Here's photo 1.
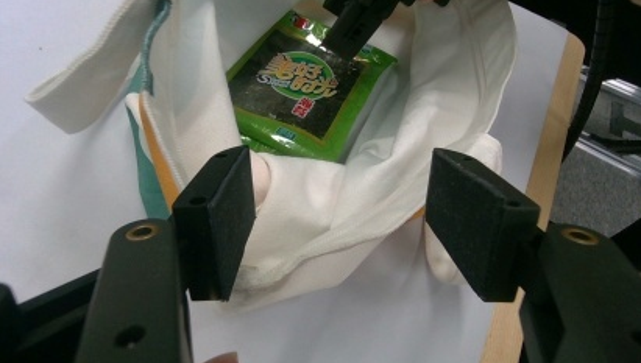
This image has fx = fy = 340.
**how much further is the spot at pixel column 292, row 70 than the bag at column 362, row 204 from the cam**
0.076 m

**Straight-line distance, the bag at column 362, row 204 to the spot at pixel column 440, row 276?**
0.072 m

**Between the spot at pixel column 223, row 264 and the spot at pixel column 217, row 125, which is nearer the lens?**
the spot at pixel column 223, row 264

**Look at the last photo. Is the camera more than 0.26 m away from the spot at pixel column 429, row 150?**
nope

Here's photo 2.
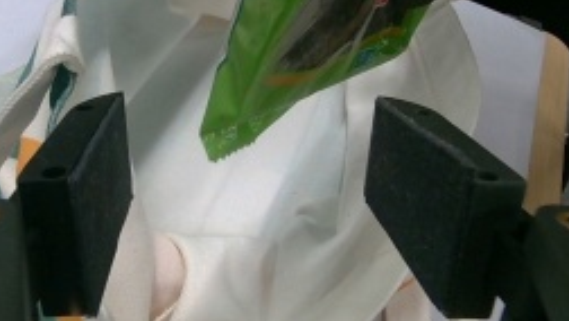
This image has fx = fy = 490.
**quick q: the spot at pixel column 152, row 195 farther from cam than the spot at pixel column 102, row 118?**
yep

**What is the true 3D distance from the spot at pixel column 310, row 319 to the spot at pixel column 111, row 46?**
0.164 m

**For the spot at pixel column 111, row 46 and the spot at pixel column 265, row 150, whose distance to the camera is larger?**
the spot at pixel column 265, row 150

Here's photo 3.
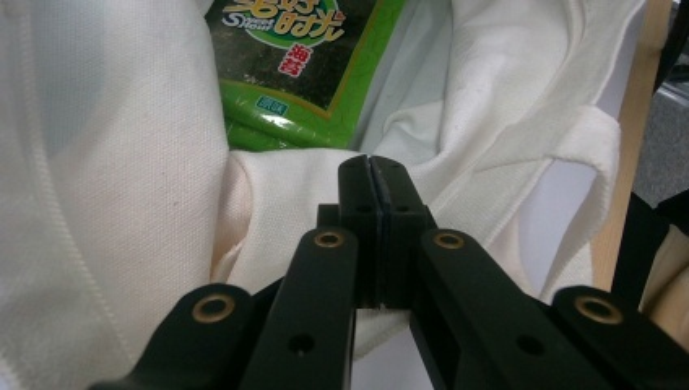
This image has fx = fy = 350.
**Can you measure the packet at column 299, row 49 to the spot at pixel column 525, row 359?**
0.155 m

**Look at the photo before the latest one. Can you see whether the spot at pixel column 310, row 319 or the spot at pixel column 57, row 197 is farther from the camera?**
the spot at pixel column 310, row 319

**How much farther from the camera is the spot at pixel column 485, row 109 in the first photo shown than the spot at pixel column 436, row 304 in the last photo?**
0.134 m

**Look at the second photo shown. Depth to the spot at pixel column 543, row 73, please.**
0.424 m

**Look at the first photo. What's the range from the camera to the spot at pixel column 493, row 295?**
0.084 m

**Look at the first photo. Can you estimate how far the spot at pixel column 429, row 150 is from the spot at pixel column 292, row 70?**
0.120 m

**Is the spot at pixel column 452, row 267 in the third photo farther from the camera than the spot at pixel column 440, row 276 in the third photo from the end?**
nope

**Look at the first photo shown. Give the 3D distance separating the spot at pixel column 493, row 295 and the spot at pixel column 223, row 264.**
0.067 m

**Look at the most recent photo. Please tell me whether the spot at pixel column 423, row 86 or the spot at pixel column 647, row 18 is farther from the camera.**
the spot at pixel column 647, row 18

